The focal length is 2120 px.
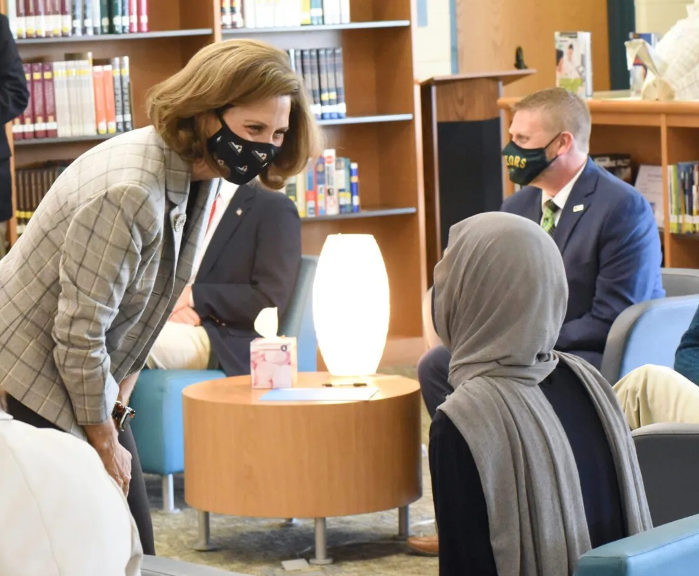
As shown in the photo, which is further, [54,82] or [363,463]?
[54,82]

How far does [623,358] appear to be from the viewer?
6.05 m

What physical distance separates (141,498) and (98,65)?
5.56 metres

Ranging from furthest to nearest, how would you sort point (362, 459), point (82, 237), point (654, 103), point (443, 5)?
point (443, 5)
point (654, 103)
point (362, 459)
point (82, 237)

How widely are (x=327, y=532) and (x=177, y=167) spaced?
2.92 meters

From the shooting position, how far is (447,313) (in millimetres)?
3274

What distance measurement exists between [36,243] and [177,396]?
3223 mm

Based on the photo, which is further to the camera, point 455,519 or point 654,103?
point 654,103

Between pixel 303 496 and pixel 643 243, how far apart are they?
142cm

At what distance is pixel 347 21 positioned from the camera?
10.2m

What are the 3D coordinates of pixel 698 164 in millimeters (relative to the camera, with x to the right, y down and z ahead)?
(1439, -508, 8754)

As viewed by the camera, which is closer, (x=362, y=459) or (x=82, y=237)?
(x=82, y=237)

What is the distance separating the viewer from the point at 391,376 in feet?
20.9

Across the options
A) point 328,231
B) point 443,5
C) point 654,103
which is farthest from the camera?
point 443,5

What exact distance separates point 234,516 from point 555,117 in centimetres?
167

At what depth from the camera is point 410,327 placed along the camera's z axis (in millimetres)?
10880

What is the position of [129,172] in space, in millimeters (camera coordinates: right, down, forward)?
(-371, -195, 3582)

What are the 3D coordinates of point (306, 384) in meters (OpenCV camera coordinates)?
(-0.13, 0.28, 6.24)

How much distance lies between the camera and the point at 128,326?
151 inches

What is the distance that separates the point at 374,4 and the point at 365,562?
513 centimetres

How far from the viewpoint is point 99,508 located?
207 centimetres

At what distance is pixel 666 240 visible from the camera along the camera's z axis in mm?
9033

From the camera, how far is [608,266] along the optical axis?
6.42 meters
